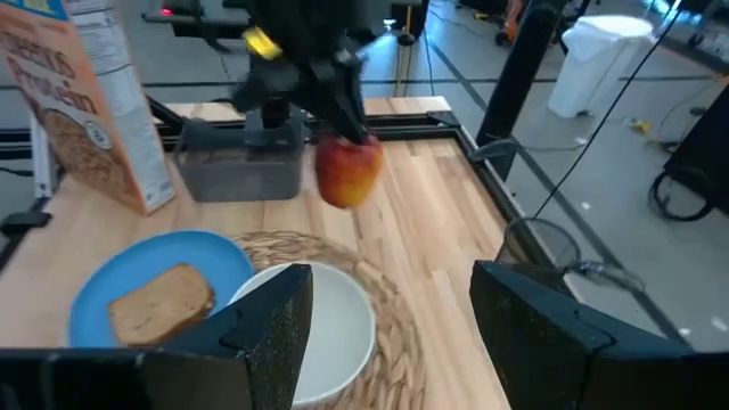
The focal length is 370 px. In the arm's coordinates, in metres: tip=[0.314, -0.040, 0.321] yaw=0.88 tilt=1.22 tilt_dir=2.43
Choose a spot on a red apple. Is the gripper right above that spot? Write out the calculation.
Red apple: at (347, 171)
Spot straight below the gripper: below the image
Offset right in the image ~ -0.018 m
Offset up in the image ~ 0.225 m
Image right, in the arm's axes = (cos(yaw), sin(yaw)) = (cos(0.88), sin(0.88)) = (0.637, 0.771)
Image up, in the arm's axes = (-sin(yaw), cos(yaw)) = (-0.771, 0.637)
Move = offset right * image right + offset up * image up = -0.018 * (0.637, 0.771) + 0.225 * (-0.771, 0.637) = (-0.185, 0.129) m
Target = tip + move = (0.314, -0.040) + (-0.185, 0.129) = (0.129, 0.089) m
Distance to move = sqrt((-0.185)**2 + 0.129**2) = 0.226 m
Lined up (within 0.02 m)? 0.226 >= 0.02, so no
